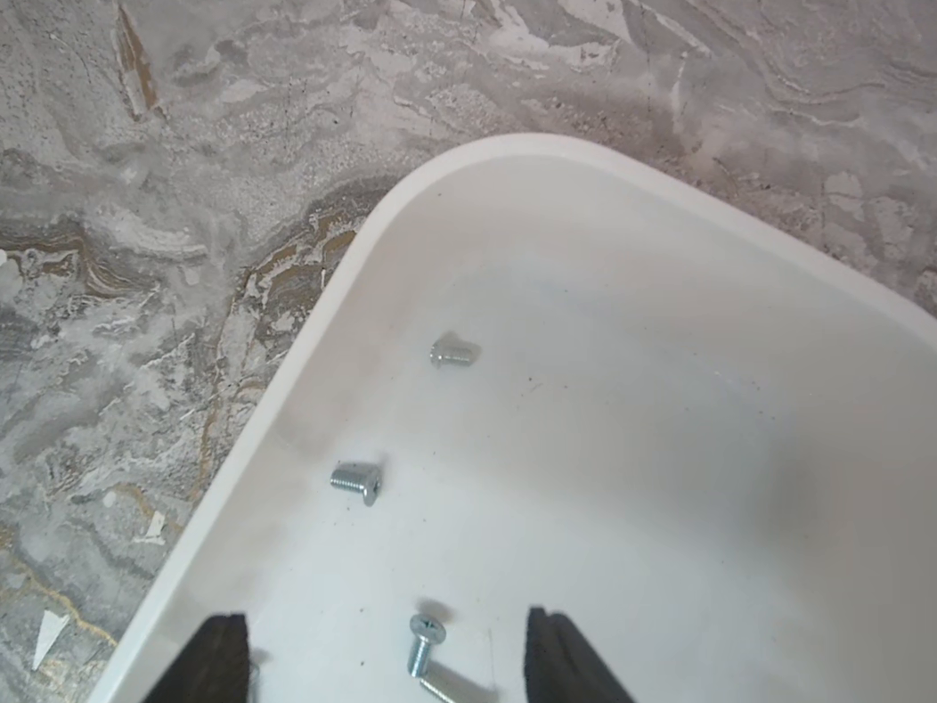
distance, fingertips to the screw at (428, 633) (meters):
0.11
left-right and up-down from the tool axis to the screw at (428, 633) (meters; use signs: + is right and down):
(0.01, 0.09)
